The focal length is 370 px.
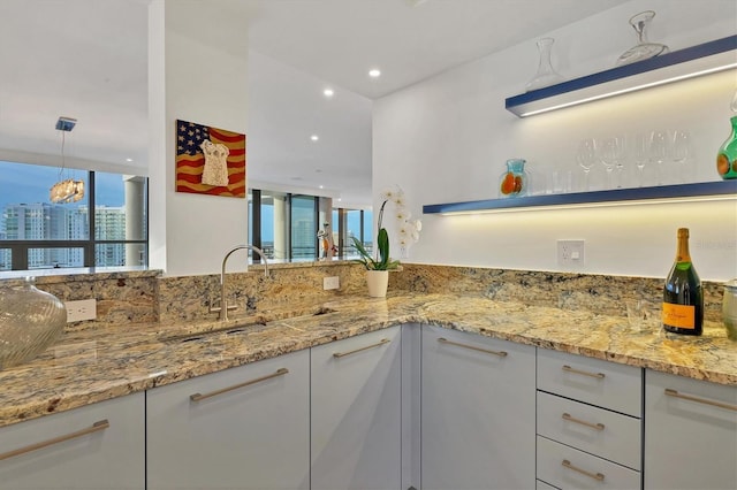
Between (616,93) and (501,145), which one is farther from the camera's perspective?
(501,145)

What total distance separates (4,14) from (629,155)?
3171mm

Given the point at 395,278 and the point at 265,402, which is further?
the point at 395,278

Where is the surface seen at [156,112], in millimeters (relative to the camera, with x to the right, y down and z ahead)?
(-948, -594, 1637)

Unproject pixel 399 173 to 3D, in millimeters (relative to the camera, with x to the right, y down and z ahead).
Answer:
(218, -513, 2613)

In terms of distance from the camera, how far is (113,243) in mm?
5934

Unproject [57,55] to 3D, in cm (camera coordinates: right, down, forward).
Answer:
(-199, -121, 234)

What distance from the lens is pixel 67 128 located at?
12.8 feet

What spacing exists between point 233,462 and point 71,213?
612 cm

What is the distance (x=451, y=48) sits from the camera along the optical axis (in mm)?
2062

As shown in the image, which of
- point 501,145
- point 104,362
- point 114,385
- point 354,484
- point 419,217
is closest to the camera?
point 114,385

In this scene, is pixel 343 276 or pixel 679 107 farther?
pixel 343 276

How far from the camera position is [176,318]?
1567 millimetres

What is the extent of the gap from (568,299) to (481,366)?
680 mm

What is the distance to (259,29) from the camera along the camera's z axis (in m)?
1.89

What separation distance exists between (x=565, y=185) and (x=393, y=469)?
5.03 feet

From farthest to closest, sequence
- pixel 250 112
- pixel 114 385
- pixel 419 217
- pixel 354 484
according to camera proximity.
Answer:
pixel 250 112 → pixel 419 217 → pixel 354 484 → pixel 114 385

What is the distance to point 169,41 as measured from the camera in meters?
1.58

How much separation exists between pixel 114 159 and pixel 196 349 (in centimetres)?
561

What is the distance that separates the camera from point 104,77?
2.67 meters

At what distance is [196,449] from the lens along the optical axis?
1034 millimetres

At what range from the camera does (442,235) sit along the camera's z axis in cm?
235

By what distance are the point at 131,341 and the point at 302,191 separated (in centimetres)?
760
